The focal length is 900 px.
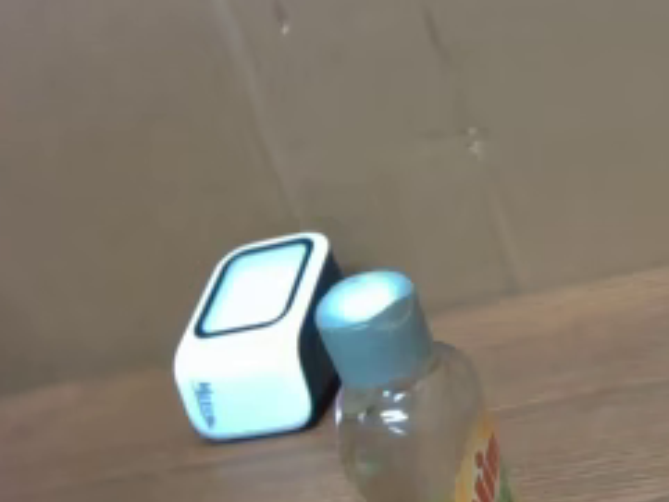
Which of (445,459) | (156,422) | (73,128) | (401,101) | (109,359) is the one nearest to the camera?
(445,459)

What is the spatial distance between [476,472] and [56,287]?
58.1cm

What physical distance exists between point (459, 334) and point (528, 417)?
0.141 meters

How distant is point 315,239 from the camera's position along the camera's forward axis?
626mm

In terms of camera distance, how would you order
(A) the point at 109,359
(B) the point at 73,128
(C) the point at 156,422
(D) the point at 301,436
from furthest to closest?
(A) the point at 109,359
(B) the point at 73,128
(C) the point at 156,422
(D) the point at 301,436

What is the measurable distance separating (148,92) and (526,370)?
34.0 centimetres

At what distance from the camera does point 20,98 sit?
0.730 m

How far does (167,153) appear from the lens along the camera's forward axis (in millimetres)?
705

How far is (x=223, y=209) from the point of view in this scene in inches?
27.84

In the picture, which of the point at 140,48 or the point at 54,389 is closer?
the point at 140,48

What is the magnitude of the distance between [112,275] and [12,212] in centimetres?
8.9

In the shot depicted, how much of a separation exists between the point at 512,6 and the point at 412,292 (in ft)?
1.175

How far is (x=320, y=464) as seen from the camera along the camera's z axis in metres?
0.524

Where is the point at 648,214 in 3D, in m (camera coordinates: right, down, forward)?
(0.213, -0.026, 0.590)

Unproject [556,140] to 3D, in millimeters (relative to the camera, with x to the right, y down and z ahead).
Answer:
(149, -75, 595)

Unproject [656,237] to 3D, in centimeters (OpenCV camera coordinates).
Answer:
(22.1, -1.1, 59.4)

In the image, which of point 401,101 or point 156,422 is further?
point 156,422

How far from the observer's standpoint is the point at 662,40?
546mm

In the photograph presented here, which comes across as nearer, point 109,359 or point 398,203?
point 398,203

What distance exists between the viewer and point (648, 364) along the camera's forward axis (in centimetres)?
48.5

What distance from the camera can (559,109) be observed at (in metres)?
0.586

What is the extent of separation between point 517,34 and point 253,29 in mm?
180

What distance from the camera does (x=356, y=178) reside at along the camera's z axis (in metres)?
0.659
